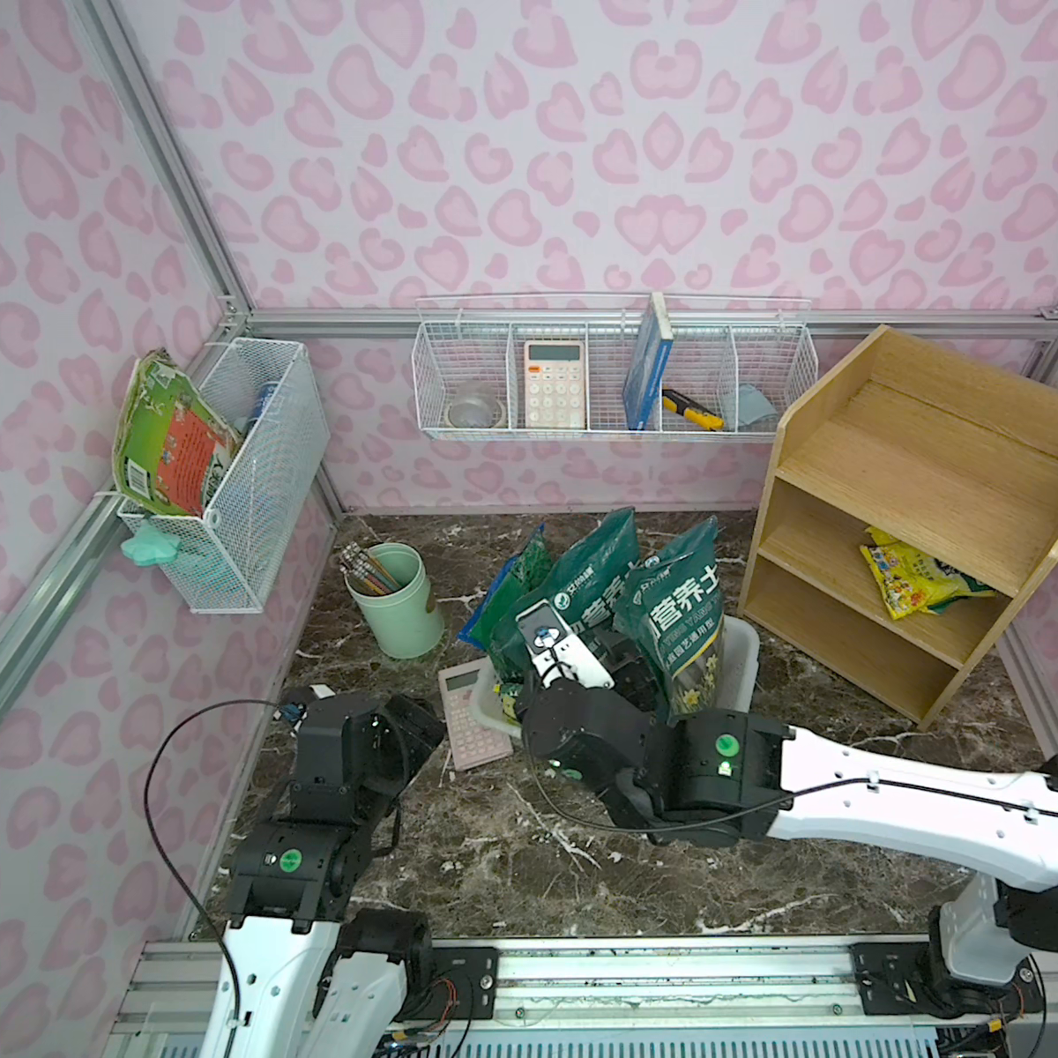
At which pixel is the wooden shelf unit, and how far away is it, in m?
(917, 498), 0.795 m
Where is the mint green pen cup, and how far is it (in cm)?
(405, 622), 98.0 cm
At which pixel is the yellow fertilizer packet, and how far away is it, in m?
(911, 581), 0.864 m
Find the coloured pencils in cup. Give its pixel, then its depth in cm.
(368, 576), 93.3 cm
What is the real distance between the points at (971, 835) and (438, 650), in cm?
80.6
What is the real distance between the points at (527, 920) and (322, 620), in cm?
58.6
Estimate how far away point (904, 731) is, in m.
0.948
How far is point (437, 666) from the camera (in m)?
1.023
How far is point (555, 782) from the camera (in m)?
0.903
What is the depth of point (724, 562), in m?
1.157
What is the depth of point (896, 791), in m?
0.422
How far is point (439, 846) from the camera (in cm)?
85.3
